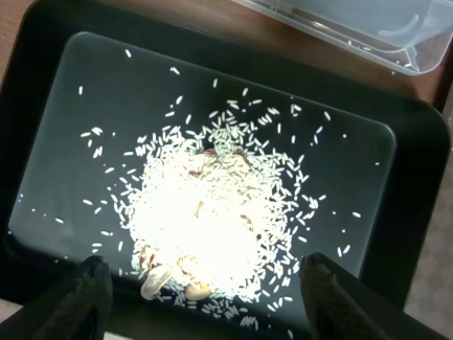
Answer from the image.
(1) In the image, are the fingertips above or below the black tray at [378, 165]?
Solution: below
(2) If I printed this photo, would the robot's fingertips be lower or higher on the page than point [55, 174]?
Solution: lower
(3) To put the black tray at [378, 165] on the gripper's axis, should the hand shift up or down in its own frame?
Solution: down
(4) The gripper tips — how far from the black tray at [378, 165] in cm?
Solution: roughly 19.4 cm
